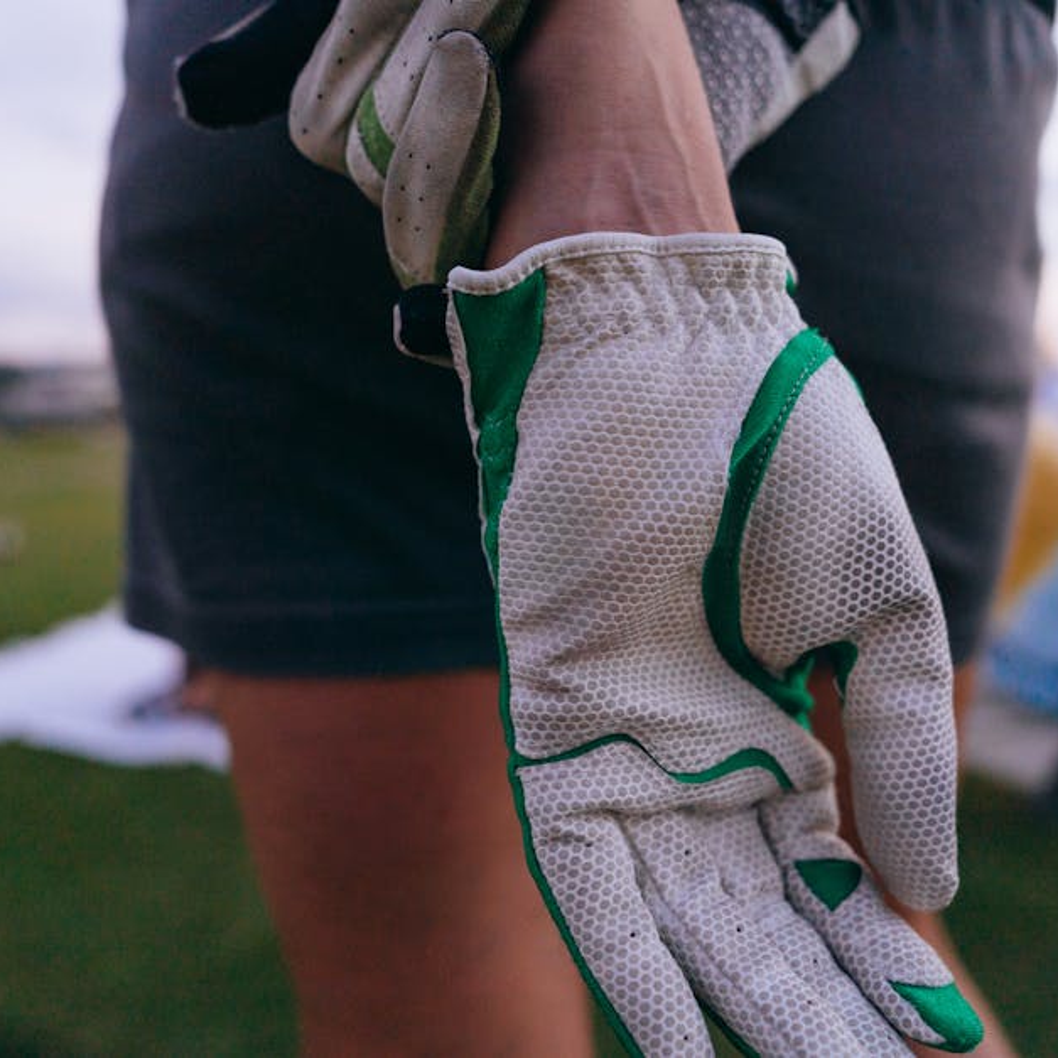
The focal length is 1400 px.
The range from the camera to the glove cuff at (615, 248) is 34 cm.
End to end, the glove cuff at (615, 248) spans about 8 cm.
